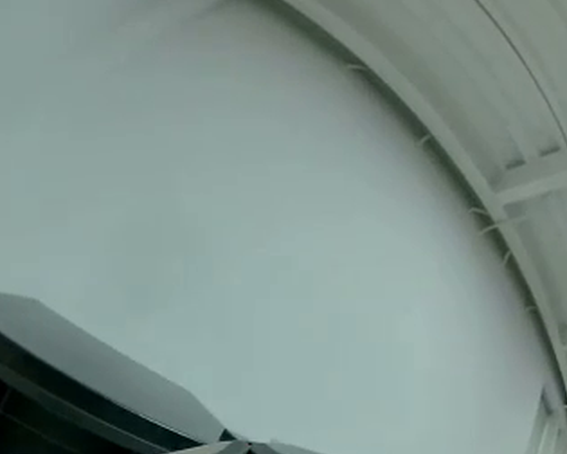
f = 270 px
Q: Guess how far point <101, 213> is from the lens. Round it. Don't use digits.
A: Twenty-eight inches.
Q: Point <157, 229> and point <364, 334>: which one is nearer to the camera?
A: Point <157, 229>.
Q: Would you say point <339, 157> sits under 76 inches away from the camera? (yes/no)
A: Yes.
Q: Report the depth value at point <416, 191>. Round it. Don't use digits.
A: Fifty-eight inches.
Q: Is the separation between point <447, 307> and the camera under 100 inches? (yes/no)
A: Yes.
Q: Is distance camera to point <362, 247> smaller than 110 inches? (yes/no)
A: Yes.
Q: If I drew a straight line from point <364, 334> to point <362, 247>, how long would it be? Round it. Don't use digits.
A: Fourteen inches.
